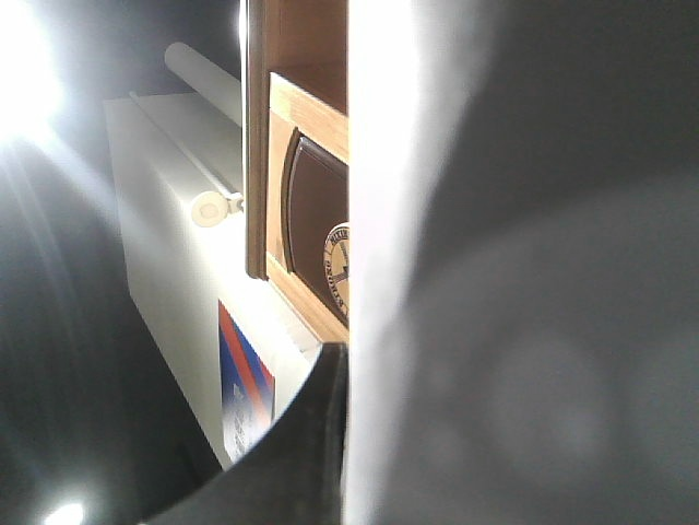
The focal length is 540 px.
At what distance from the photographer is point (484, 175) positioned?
0.226 ft

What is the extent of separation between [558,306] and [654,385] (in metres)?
0.01

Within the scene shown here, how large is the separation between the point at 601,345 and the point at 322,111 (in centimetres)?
68.2

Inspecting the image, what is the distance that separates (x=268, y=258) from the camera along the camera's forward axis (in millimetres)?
939

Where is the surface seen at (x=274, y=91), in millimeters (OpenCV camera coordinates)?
(-114, -227, 807)

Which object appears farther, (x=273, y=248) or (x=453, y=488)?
(x=273, y=248)

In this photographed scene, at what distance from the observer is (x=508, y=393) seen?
0.07 m

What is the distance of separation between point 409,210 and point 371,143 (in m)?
0.02

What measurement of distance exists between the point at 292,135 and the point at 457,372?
2.460 ft

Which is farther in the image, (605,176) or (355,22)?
(355,22)

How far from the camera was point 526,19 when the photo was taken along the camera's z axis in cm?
6.9

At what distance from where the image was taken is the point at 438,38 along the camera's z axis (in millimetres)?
76

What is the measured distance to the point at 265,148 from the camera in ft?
2.89

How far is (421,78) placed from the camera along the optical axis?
3.06 inches

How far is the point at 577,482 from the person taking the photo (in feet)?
0.20

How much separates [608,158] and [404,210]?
2.7 cm

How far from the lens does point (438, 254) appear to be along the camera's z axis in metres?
0.07

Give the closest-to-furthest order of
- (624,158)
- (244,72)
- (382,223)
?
(624,158) → (382,223) → (244,72)

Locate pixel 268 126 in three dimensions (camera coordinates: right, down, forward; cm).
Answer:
(-13.1, -18.6, 85.8)

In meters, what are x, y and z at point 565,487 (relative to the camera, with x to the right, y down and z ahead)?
(0.024, 0.028, 0.062)

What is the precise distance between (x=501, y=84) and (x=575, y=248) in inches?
0.90

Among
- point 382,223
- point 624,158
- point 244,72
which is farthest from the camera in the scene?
point 244,72

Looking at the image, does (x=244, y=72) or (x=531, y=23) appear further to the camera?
(x=244, y=72)
